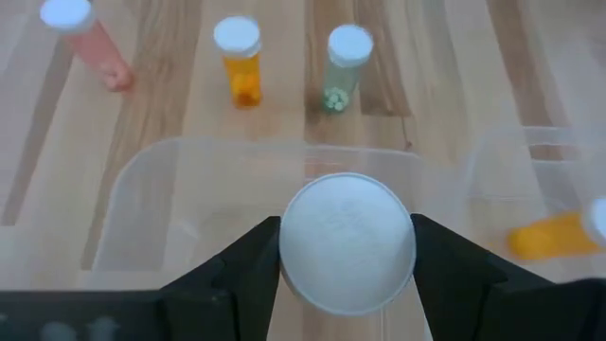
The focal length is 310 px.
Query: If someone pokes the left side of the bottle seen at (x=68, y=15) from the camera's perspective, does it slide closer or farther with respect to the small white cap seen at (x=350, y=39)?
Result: Closer
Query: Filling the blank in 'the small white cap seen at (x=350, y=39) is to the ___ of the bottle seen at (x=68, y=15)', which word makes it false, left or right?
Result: Left
